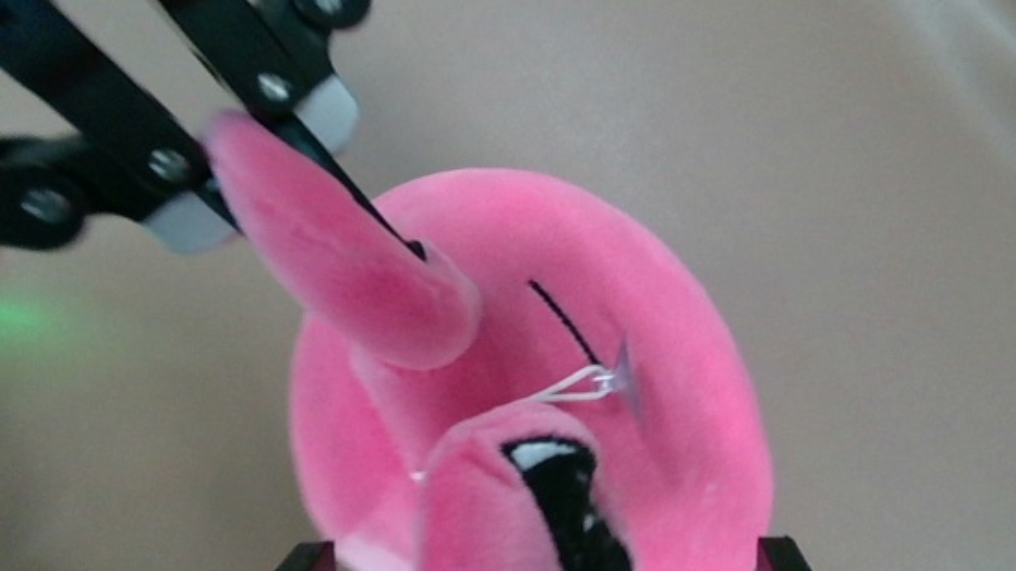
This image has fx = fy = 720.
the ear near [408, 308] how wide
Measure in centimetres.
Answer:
Something like 2.6 centimetres.
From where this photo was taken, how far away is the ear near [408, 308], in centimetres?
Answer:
Close to 17.7 centimetres.
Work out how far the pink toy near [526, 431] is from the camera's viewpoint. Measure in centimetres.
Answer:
Looks like 16.5 centimetres.
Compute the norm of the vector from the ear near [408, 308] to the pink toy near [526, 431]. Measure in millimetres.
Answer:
About 43 millimetres apart.
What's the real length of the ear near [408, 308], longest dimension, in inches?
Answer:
Maybe 2.9 inches.
